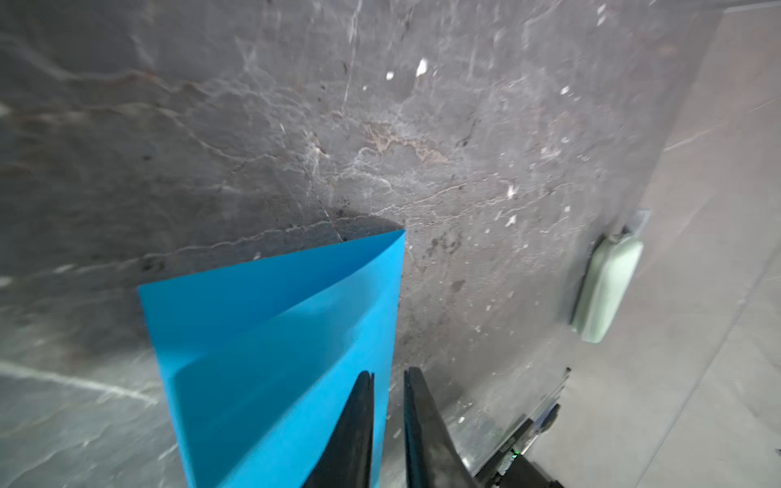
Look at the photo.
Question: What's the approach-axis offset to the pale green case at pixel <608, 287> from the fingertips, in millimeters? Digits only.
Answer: 256

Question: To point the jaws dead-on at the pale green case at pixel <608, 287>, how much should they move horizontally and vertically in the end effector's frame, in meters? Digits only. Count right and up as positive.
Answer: 0.325, -0.160

